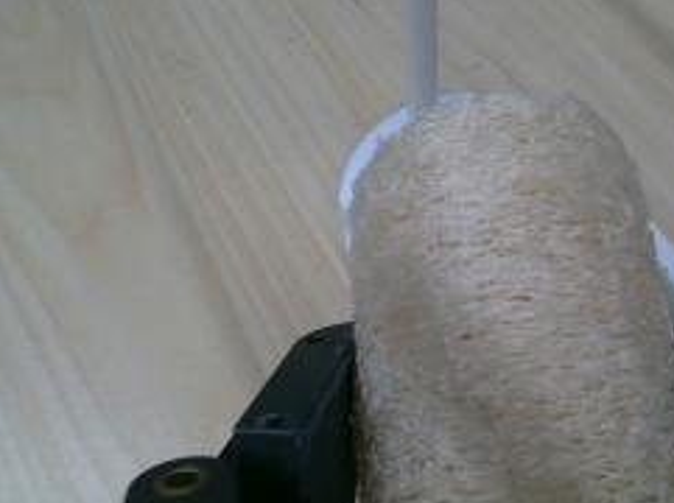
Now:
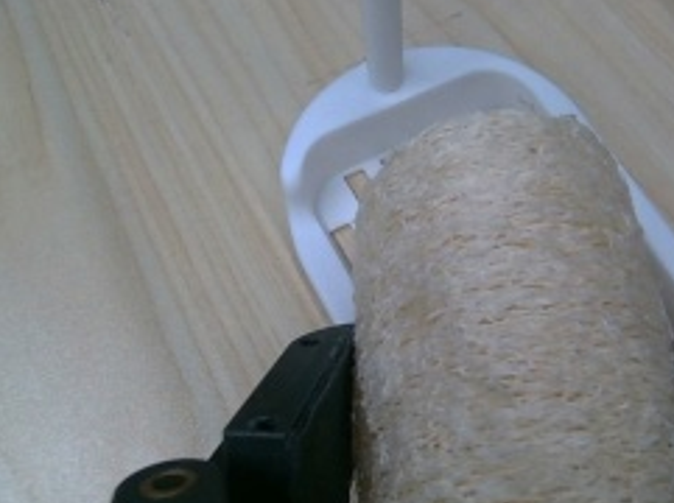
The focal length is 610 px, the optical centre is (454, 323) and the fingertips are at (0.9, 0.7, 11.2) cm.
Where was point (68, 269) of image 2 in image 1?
[162, 284]
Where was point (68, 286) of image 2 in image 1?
[162, 298]
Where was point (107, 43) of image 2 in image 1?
[186, 99]
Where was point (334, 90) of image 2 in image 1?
[377, 133]
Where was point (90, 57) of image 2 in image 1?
[173, 110]
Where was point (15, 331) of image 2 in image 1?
[120, 336]
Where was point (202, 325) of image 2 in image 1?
[274, 326]
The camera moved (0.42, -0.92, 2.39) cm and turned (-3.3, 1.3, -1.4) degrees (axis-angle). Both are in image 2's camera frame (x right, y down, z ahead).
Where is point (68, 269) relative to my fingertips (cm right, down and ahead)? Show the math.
Same point in image 1: (162, 284)
Lens distortion: small
Corrected for the turn = (162, 284) rotated by (3.3, -1.3, 1.4) degrees = (145, 240)
Disparity in x = 145 - 68 = 77 px
Pixels from centre = 145 - 454 = -309 px
Depth = (focal length * move right - pixels from centre * move ahead) / disparity = (610 * 0.42 - (-309) * 2.39) / 77 = (256.2 - (-738.51)) / 77 = 994.71 / 77 = 12.9 cm
Right of the camera = (x - centre x) * depth / focal length = (68 - 454) * 12.9 / 610 = -8.2 cm
Down from the camera = (y - centre y) * depth / focal length = (269 - 323) * 12.9 / 610 = -1.1 cm
From the fingertips = (right, down, depth) - fingertips = (-8.2, -1.1, 12.9) - (0.9, 0.7, 11.2) = (-9.1, -1.8, 1.7) cm
Between the fingers? no
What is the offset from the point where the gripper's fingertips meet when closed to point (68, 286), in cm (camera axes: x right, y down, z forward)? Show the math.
Same point in image 1: (162, 298)
Lens distortion: small
Corrected for the turn = (162, 298) rotated by (3.3, -1.3, 1.4) degrees = (145, 255)
Disparity in x = 145 - 68 = 77 px
Pixels from centre = 145 - 454 = -309 px
Depth = (focal length * move right - pixels from centre * move ahead) / disparity = (610 * 0.42 - (-309) * 2.39) / 77 = (256.2 - (-738.51)) / 77 = 994.71 / 77 = 12.9 cm
Right of the camera = (x - centre x) * depth / focal length = (68 - 454) * 12.9 / 610 = -8.2 cm
Down from the camera = (y - centre y) * depth / focal length = (286 - 323) * 12.9 / 610 = -0.8 cm
From the fingertips = (right, down, depth) - fingertips = (-8.2, -0.8, 12.9) - (0.9, 0.7, 11.2) = (-9.1, -1.5, 1.7) cm
Between the fingers? no
